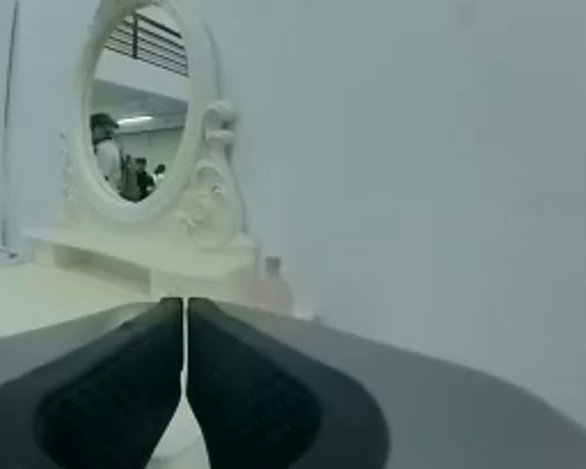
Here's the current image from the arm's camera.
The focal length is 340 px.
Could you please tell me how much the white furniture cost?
Sorry, the photo can't show its price.
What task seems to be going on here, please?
Unclear; the gripper is facing a white dressing table.
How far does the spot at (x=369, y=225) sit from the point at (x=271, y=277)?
About 8.4 inches
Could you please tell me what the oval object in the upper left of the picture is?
It is a mirror in an ornate white frame.
